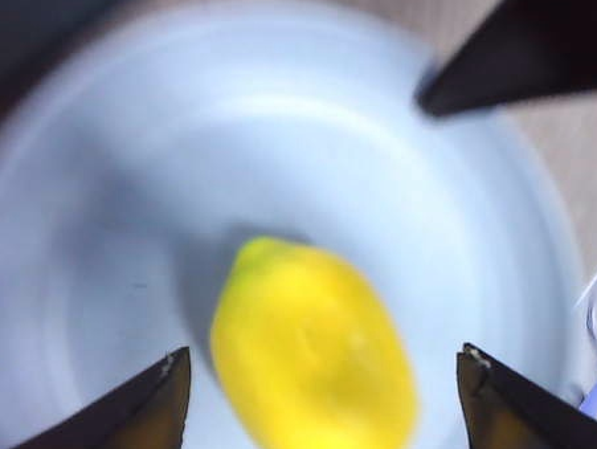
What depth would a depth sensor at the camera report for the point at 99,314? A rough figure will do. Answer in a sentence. The point at 99,314 is at a depth of 24 cm.
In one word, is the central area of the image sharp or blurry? Blurry
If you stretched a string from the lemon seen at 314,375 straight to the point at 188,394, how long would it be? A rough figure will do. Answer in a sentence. Measured point to point, the lemon seen at 314,375 and the point at 188,394 are 8 cm apart.
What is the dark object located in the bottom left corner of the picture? A gripper finger
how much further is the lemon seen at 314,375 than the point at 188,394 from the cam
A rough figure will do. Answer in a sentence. With the point at 188,394 set to zero depth, the lemon seen at 314,375 sits at 8 cm.
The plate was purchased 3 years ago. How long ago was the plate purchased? 3 years ago
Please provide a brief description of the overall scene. A yellow object resembling a lemon, with a greenish tip, rests on a round, pale blue plate. Dark gripper fingers are visible at the lower left and lower right, and another dark object extends in from the upper right.
